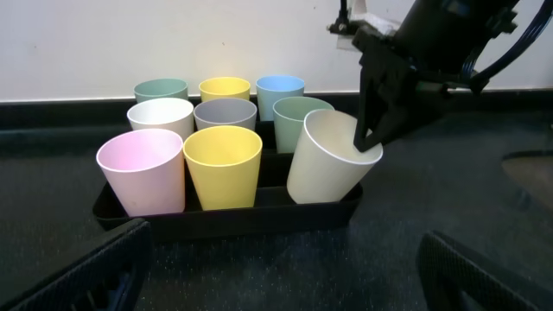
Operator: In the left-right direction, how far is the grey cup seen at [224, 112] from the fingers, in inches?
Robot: 3.2 left
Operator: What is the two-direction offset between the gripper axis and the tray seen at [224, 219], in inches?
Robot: 2.2 left / 4.1 down
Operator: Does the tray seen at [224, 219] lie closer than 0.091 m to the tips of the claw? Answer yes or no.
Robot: no
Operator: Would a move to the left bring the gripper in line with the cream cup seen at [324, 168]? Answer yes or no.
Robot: no
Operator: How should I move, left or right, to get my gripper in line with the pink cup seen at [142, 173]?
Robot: left
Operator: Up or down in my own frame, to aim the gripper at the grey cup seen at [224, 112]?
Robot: down
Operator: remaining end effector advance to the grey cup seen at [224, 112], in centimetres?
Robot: 29.4
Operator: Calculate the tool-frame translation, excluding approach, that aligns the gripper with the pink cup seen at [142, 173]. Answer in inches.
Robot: 4.6 left / 1.8 down
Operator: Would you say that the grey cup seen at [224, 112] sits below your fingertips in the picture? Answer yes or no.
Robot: no
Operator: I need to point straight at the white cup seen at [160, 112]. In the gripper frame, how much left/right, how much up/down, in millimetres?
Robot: 166 left / 41 down
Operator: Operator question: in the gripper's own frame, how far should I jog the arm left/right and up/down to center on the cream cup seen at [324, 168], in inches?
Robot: 1.5 right / 1.9 down
